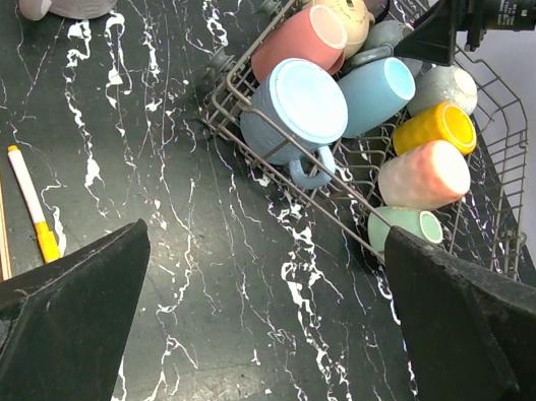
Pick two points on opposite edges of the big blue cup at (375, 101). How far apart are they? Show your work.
Real size ~ 7.6 cm
Endpoints: (359, 68), (385, 121)
Size in the image = sqrt((385 - 359)**2 + (121 - 68)**2) = 59 px
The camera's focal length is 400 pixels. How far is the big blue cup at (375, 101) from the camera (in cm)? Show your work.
Depth = focal length * real size / size in the image = 400 * 7.6 / 59 = 51.5 cm
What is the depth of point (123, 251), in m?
0.124
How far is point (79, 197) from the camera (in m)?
0.365
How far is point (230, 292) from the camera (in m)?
0.410
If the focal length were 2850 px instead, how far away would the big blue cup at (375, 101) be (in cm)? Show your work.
Depth = focal length * real size / size in the image = 2850 * 7.6 / 59 = 367.1 cm
